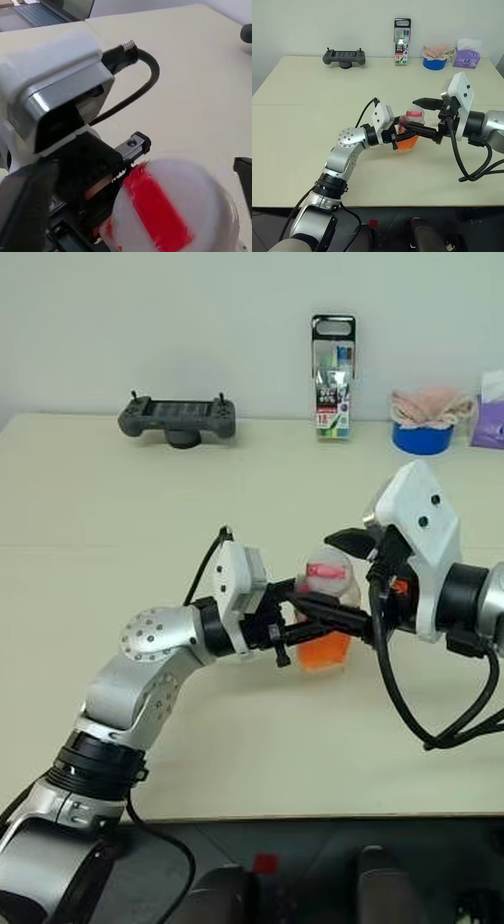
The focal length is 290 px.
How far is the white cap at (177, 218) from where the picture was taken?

0.097 m.

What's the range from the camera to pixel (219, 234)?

0.092 m.

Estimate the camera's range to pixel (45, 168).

0.089 m.

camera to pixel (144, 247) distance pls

0.097 m.

